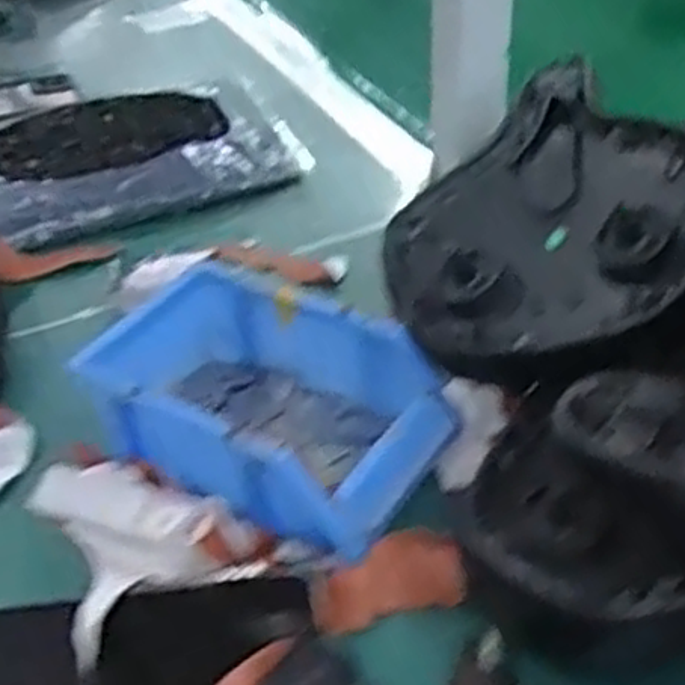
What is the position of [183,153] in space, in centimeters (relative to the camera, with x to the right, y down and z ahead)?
(-13.0, -15.5, 83.6)

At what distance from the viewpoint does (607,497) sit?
440 mm

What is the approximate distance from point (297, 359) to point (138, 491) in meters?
0.13

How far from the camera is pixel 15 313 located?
0.72 metres

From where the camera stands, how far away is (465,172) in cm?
60.6

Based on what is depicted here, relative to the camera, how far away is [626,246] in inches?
20.54

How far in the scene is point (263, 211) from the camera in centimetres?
84.9

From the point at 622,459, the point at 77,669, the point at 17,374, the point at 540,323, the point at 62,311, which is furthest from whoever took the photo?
the point at 62,311

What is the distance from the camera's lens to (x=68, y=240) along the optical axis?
0.79 meters

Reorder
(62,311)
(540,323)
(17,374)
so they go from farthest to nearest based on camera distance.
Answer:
(62,311) > (17,374) > (540,323)

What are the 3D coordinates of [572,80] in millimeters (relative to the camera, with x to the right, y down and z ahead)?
(145, -165, 643)

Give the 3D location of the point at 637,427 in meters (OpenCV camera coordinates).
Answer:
(0.125, 0.036, 0.433)

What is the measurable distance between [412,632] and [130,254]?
39.6cm

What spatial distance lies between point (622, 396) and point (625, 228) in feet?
0.39

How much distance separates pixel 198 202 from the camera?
0.83 m

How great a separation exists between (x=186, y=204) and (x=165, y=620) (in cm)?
42.4

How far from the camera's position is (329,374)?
1.948 feet

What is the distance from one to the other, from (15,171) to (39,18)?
0.51 m

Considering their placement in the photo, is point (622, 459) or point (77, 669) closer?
point (622, 459)

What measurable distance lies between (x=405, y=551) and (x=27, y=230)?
0.43m

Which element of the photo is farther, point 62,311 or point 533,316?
point 62,311

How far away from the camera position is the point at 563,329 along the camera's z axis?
53.2 cm
